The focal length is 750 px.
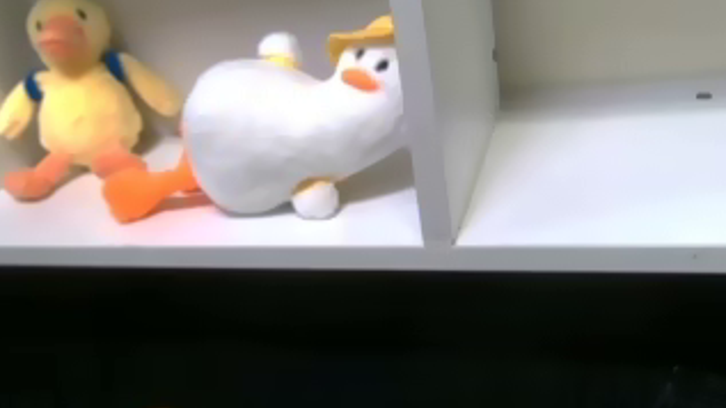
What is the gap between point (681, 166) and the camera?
0.356 meters

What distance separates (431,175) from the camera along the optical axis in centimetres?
31.0

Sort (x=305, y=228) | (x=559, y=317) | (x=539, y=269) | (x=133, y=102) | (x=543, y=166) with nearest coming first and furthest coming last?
(x=539, y=269) < (x=305, y=228) < (x=543, y=166) < (x=559, y=317) < (x=133, y=102)

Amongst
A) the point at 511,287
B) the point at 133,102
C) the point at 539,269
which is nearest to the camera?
the point at 539,269

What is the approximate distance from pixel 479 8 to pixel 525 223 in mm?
141

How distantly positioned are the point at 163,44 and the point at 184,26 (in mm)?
21

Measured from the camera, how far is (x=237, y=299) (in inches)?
18.56

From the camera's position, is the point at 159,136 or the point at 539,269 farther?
the point at 159,136

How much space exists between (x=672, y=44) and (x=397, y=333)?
0.234 m

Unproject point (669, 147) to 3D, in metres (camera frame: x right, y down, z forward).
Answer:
(0.148, -0.027, 0.376)

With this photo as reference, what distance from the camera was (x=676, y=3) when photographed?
1.453 feet

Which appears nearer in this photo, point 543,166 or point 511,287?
point 543,166

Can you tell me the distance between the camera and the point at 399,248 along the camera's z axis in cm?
32.7

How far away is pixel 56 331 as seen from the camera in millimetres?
472

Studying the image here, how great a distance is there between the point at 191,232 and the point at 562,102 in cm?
23.1

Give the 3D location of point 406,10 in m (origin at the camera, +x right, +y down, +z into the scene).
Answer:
(0.015, -0.070, 0.277)

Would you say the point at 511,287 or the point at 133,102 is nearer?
the point at 511,287

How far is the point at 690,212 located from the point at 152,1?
0.351 m

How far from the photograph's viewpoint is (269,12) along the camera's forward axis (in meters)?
0.476

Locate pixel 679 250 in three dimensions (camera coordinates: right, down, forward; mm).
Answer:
(120, 18, 295)

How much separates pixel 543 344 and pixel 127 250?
217 mm

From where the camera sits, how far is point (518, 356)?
0.383 metres

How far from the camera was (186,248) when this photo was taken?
0.362m
